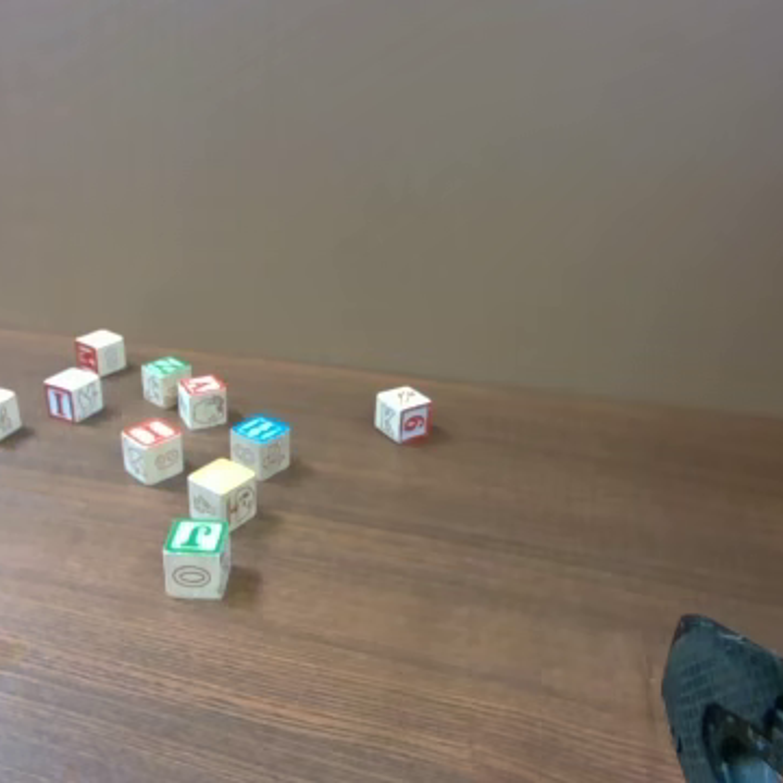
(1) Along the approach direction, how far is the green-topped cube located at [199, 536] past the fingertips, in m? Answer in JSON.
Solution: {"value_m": 0.229}
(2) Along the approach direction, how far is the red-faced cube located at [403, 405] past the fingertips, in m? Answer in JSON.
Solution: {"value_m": 0.394}
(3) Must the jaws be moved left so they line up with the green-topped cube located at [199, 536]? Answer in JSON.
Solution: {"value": true}
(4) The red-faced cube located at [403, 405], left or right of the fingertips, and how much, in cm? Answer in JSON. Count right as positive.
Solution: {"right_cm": 5.4}
